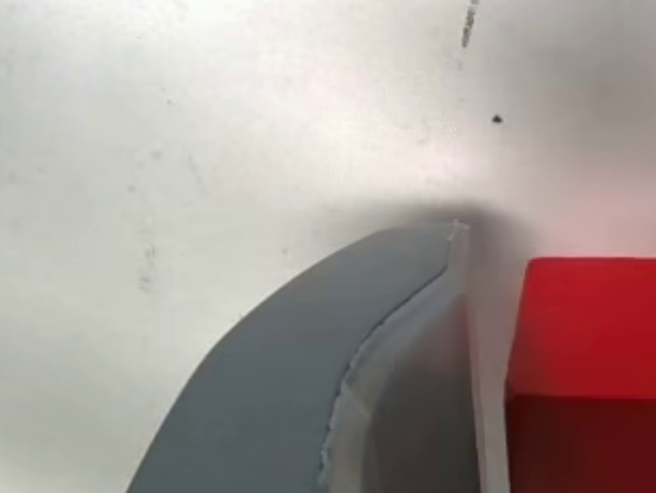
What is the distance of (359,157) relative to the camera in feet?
0.506

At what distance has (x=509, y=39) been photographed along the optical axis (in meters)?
0.135

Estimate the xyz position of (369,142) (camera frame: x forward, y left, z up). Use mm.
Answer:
(152, -8, 18)

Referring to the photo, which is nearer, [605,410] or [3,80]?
[605,410]

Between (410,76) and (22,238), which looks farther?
(22,238)

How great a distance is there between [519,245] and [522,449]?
4.4cm

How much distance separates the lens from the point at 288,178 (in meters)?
0.161

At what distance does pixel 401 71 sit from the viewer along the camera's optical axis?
5.64 inches

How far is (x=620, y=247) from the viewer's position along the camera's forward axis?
0.483 ft

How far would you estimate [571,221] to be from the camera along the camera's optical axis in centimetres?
14.8

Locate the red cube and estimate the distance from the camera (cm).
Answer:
[642,404], 11.2 cm

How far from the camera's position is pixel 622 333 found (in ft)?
0.415

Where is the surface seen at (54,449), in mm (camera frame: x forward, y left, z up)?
(223, 69, -52)

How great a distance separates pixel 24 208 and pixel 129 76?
4.2cm

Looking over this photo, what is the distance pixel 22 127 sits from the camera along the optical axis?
17.2 cm

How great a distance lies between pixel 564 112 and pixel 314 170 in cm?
4.7

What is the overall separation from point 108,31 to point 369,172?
0.051 metres

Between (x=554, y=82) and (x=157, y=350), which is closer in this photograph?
(x=554, y=82)
